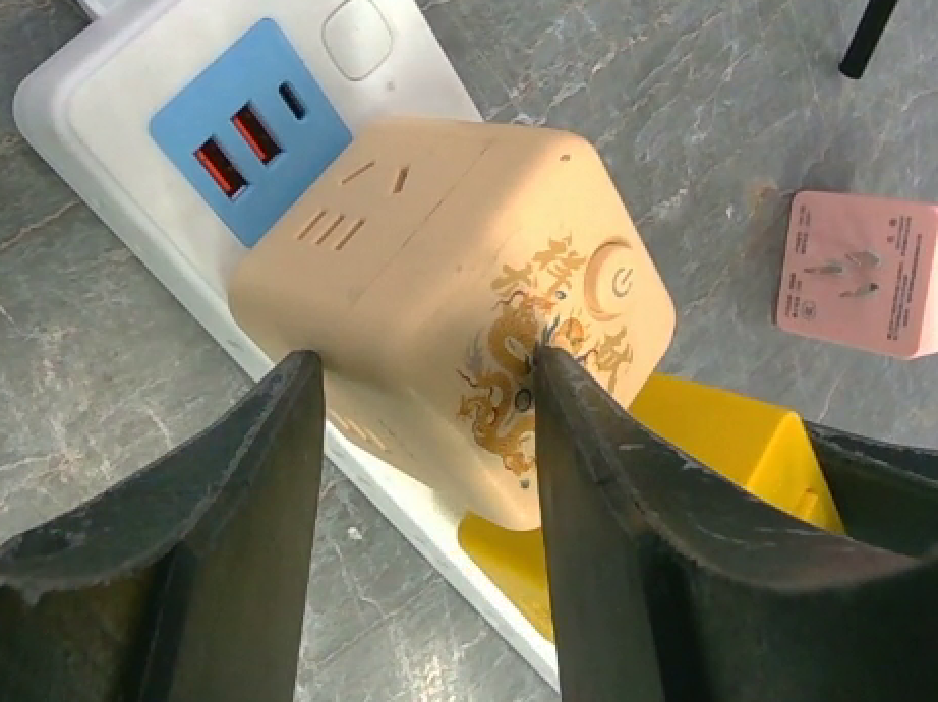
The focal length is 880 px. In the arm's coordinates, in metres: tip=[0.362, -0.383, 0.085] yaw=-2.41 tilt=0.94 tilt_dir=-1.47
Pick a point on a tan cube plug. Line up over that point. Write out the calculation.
Tan cube plug: pixel (456, 289)
Going straight down, the gripper lands at: (423, 371)
Gap right in the picture ≈ -0.003 m
Gap up in the picture ≈ 0.016 m
Picture right, in the arm's axes = (cos(yaw), sin(yaw)) = (cos(-2.41), sin(-2.41)) = (-0.744, -0.668)
Picture up, in the arm's axes = (-sin(yaw), cos(yaw)) = (0.668, -0.744)
Move = gap right × picture right + gap up × picture up = -0.003 × (-0.744, -0.668) + 0.016 × (0.668, -0.744) = (0.013, -0.010) m
Target = tip + move = (0.362, -0.383) + (0.013, -0.010) = (0.375, -0.393) m
Distance to move = √(0.013² + (-0.010)²) = 0.016 m
Lined up before the move (within 0.02 m)? 0.016 < 0.02, so yes
